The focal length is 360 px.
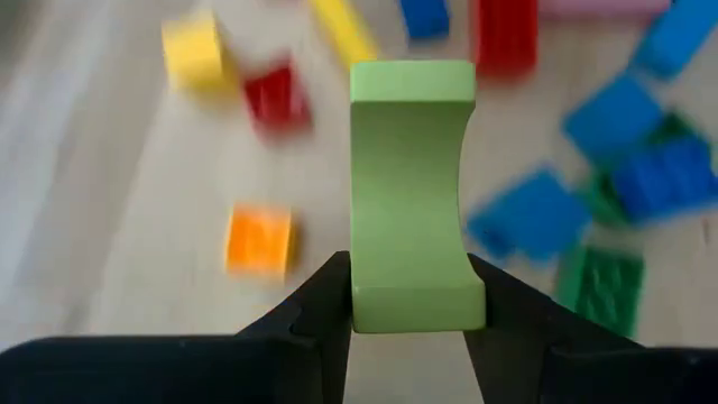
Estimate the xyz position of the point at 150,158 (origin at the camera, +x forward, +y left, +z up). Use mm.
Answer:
(217, 127, 28)

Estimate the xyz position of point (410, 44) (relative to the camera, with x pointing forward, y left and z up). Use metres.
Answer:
(0.221, -0.029, 0.098)

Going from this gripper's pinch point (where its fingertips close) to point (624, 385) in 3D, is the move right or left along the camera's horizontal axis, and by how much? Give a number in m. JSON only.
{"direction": "right", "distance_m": 0.021}

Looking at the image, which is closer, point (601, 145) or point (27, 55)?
point (601, 145)

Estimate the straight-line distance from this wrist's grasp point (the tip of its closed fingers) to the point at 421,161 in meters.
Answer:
0.038

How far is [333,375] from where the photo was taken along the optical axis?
0.075m

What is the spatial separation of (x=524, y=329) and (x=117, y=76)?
0.861 feet

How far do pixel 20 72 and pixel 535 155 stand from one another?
0.320m

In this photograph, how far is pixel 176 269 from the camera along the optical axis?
208 millimetres

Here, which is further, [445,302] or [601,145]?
[601,145]

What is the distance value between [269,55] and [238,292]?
143mm

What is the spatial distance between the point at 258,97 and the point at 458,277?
15.8cm

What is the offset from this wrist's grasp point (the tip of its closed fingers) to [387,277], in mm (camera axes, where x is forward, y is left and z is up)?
(-29, 4, 3)

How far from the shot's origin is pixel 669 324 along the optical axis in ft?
0.644

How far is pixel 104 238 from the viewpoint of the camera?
0.694ft

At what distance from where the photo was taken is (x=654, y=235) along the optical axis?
7.96 inches

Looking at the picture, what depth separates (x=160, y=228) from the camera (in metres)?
0.211

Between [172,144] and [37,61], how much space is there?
10.5cm

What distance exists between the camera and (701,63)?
0.699ft

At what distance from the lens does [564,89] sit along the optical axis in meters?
0.214

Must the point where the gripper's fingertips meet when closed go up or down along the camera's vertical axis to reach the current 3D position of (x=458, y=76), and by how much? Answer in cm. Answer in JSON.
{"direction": "up", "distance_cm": 4.7}

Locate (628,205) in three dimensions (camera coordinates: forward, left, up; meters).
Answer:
(0.177, -0.131, 0.000)

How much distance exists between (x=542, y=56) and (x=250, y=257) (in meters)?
0.205

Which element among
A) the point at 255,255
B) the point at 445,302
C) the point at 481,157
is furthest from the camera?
the point at 481,157

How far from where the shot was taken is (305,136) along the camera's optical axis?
21.6 centimetres

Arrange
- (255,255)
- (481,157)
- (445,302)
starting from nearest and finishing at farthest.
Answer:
(445,302) → (255,255) → (481,157)
